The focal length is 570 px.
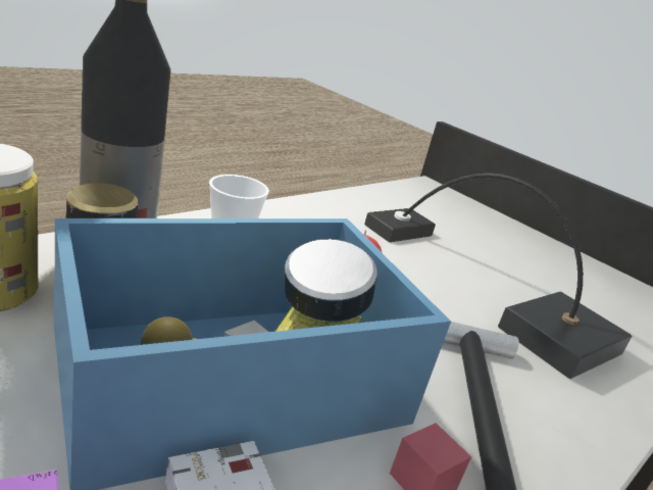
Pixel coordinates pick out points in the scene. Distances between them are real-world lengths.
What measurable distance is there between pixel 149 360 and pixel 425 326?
0.746 feet

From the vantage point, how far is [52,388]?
49.1cm

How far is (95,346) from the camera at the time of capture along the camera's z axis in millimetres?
544

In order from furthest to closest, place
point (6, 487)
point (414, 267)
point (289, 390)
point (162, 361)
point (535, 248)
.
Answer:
point (535, 248), point (414, 267), point (289, 390), point (162, 361), point (6, 487)

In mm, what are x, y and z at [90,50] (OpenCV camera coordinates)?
(-238, -196, 576)

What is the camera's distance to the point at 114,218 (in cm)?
53.0

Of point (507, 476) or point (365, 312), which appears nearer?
point (507, 476)

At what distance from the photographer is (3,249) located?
0.532 m

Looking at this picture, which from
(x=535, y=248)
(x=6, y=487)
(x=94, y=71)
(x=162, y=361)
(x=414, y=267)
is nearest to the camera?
(x=6, y=487)

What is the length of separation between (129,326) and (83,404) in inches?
8.46

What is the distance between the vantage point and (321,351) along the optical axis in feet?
1.458

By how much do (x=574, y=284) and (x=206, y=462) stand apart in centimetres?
70.4

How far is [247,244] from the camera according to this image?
1.955ft

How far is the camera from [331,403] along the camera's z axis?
48.0 cm

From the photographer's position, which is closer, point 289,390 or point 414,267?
point 289,390

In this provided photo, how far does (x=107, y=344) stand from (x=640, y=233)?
0.867 meters

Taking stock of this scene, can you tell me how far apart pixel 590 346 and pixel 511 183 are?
0.508 meters

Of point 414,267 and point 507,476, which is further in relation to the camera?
point 414,267

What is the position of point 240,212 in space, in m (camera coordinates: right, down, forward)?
(-0.115, -0.043, 0.760)

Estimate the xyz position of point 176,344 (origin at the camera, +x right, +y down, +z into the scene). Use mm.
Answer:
(-102, 68, 390)

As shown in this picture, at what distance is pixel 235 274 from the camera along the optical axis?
607mm

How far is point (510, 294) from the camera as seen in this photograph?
837mm

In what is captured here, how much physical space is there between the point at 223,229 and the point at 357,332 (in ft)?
0.646
